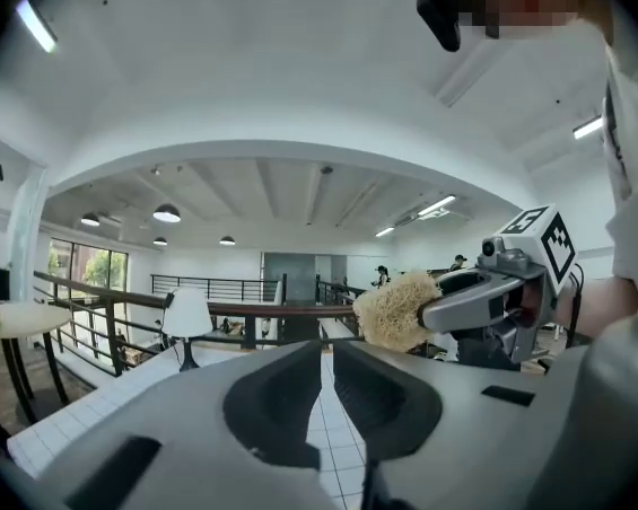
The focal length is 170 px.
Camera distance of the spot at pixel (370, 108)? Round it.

1.3 m

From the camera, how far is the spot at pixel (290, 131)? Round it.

1.1 m

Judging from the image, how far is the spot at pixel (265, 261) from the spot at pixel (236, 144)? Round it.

5.2 m

